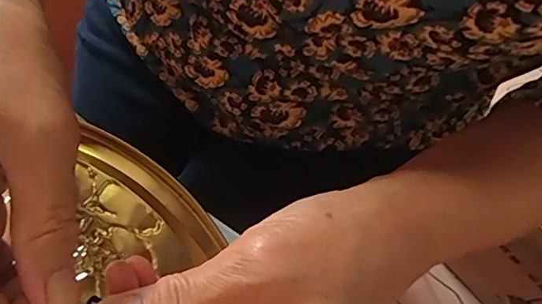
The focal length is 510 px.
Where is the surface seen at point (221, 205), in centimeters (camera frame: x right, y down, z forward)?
(-4.1, 4.4, 41.3)

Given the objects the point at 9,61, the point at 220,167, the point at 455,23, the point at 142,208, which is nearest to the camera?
the point at 9,61

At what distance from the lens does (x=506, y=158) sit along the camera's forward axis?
0.792ft

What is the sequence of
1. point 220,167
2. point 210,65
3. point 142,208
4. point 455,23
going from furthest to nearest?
point 220,167
point 210,65
point 142,208
point 455,23

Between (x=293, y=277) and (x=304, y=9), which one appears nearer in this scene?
(x=293, y=277)

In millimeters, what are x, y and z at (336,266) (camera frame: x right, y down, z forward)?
(21, 39, 179)

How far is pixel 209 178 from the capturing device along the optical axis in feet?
1.371

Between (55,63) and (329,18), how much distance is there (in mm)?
140

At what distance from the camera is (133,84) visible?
39.9cm

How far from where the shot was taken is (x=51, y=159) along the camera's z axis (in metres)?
0.167

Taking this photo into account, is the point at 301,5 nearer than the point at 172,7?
Yes

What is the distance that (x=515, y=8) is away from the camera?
0.213 m

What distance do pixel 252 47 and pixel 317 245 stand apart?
0.596 ft

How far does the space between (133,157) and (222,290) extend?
0.121 m

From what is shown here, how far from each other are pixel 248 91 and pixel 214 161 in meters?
0.104

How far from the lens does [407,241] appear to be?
0.198 m

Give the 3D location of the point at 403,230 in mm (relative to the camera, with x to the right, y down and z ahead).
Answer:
(46, 28, 195)

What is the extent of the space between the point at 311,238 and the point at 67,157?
0.090 meters

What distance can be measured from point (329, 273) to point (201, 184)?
0.252 meters

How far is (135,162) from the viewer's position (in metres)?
0.271

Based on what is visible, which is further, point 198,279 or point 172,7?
point 172,7

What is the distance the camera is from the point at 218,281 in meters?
0.175

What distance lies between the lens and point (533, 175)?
0.235 meters
